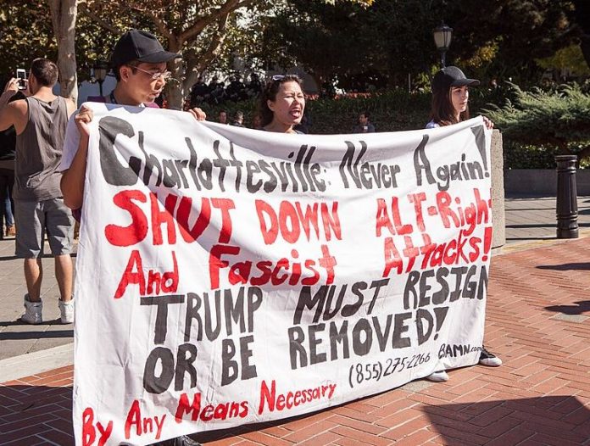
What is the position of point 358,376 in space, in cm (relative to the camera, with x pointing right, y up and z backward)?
(35, -84, -432)

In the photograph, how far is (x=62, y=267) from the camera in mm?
6047

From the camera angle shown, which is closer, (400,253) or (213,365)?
(213,365)

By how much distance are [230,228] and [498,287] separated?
433 cm

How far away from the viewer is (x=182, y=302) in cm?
358

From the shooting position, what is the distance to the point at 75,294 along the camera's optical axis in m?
3.28

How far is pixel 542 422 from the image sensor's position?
13.3ft

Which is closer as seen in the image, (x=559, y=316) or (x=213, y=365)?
(x=213, y=365)

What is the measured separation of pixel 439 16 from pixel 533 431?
87.6 ft

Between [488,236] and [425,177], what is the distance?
2.20 feet

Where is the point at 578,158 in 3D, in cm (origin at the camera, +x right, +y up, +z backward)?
(604, 138, -1673)

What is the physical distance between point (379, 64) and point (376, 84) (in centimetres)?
846

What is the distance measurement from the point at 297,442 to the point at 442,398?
1.03m

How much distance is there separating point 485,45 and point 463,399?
1087 inches

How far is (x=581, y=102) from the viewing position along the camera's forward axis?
51.1 feet

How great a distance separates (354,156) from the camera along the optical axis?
4.44m

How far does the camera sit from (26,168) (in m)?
6.08

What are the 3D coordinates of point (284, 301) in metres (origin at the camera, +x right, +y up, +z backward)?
(-0.05, -0.40, -4.02)

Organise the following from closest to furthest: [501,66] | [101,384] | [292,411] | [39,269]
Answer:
[101,384], [292,411], [39,269], [501,66]

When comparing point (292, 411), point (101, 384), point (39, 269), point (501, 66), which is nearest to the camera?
point (101, 384)

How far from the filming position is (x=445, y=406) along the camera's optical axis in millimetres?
4293

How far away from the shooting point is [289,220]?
407cm

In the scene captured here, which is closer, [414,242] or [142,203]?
[142,203]
